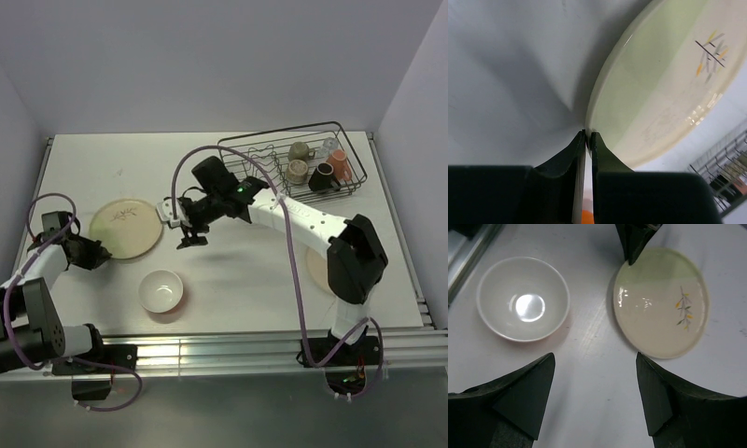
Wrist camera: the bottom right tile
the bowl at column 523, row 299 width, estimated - 0.12 m
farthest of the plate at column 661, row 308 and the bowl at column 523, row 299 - the plate
